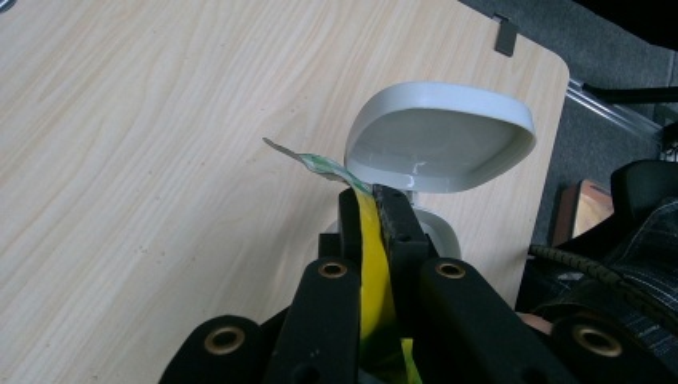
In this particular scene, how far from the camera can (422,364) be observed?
7.0 cm

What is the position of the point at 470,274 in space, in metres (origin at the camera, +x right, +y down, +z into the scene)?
(0.027, 0.017, 0.070)

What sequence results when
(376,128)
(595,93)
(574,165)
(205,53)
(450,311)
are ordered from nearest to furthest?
(450,311)
(376,128)
(205,53)
(574,165)
(595,93)

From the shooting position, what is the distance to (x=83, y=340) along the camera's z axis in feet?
0.755

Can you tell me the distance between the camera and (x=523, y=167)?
0.339 m

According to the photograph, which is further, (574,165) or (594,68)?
(594,68)

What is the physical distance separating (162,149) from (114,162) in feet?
0.117

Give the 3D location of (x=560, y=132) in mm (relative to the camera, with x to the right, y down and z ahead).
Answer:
(776, -207, 1197)

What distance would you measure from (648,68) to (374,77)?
1637 mm

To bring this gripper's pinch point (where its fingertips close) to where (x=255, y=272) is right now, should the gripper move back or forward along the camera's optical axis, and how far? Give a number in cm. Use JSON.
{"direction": "forward", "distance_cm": 15.1}

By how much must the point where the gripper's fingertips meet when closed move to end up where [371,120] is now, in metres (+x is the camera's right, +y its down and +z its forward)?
(0.002, -0.033, 0.018)

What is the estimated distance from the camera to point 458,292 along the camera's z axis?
6.4 centimetres

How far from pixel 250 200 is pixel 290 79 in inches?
4.72

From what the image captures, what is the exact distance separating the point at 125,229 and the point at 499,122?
257 millimetres

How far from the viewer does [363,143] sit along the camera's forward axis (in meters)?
0.160

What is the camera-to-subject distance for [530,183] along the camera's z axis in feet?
1.101

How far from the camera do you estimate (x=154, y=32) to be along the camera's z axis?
0.305 meters

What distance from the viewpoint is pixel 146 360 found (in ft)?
0.765

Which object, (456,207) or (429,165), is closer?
(429,165)

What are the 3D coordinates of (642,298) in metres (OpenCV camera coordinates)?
(0.171, 0.060, 0.193)

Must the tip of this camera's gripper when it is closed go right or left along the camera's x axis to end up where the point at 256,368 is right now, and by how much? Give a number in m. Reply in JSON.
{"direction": "left", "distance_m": 0.023}

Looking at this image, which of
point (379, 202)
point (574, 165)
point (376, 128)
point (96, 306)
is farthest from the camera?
point (574, 165)

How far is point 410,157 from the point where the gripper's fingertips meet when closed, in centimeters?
7.2

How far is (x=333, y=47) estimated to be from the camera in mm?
336

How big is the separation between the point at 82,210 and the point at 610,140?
60.51 inches

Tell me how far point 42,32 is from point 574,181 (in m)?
1.357

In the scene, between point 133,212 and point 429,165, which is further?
point 133,212
